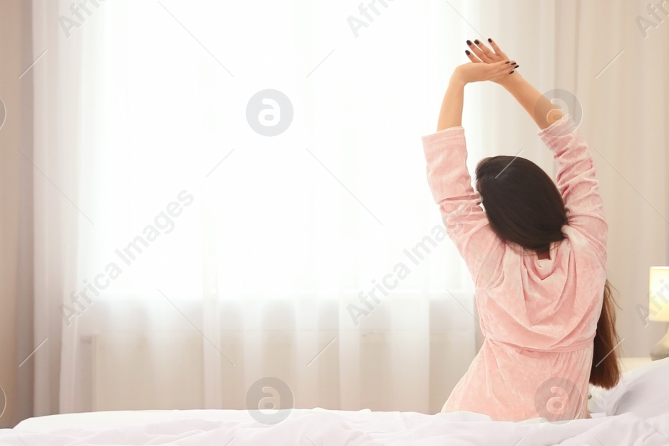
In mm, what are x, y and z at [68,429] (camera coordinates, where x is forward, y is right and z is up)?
(2163, -697, -546)

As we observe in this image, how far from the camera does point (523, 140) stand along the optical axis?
11.6 ft

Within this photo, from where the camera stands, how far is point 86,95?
140 inches

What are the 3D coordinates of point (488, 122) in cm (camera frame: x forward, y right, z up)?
(354, 69, 45)

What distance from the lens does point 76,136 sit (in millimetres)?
3562

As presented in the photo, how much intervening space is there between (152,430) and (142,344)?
1651 millimetres

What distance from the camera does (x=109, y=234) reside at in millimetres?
3586

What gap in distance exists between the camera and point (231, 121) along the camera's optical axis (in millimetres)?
3558

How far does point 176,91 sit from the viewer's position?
3.58 m

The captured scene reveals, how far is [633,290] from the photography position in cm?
354

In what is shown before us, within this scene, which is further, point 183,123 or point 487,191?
point 183,123

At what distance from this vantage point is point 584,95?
3.56 meters

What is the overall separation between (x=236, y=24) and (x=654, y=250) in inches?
84.0

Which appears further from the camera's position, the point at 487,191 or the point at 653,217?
the point at 653,217

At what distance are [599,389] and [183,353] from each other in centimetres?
183

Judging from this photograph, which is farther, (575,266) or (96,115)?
(96,115)

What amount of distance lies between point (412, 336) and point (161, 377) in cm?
111

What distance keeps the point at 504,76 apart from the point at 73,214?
2076mm

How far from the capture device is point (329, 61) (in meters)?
3.57

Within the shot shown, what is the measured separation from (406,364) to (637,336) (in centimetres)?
111

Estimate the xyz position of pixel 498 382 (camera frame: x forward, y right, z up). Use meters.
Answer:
(2.12, 0.45, -0.43)
